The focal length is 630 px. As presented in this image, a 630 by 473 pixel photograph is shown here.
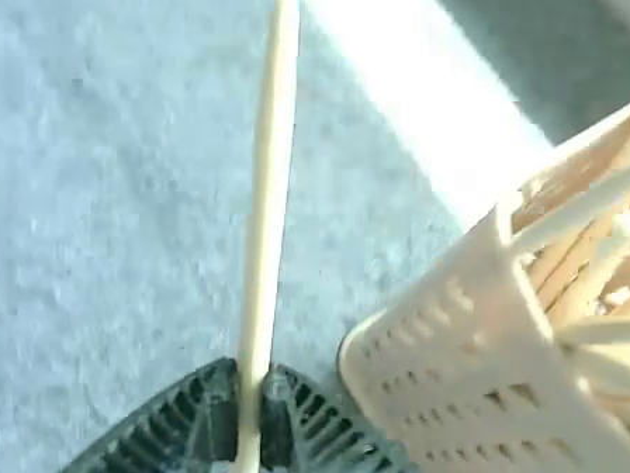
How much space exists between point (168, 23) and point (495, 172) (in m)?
0.193

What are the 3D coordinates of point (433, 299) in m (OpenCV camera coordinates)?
(0.035, 0.019, 0.188)

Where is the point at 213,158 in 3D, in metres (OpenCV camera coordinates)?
(-0.051, -0.039, 0.317)

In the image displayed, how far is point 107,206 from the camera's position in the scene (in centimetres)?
29.6

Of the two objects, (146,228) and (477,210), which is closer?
(146,228)

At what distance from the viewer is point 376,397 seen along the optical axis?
0.273 metres

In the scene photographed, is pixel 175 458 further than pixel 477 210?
No

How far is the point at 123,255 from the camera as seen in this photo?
11.36 inches

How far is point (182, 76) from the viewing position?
32.9cm

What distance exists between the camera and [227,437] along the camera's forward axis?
11.7cm

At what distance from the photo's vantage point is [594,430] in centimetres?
14.7

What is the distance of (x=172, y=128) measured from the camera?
1.041 feet

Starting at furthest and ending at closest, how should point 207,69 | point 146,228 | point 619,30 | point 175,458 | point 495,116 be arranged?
point 619,30 → point 495,116 → point 207,69 → point 146,228 → point 175,458

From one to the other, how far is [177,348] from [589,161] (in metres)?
0.185

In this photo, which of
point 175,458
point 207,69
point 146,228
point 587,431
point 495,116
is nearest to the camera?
point 175,458

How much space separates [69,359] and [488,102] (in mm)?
260

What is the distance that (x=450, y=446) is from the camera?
0.736 ft

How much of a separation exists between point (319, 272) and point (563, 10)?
0.234 m

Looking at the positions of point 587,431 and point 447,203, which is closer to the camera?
point 587,431

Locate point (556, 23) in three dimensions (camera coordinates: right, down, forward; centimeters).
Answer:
(14.5, -12.8, 39.5)

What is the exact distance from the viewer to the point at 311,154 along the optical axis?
13.01 inches

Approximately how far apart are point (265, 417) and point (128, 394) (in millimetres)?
170

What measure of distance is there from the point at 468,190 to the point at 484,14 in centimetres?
11.6
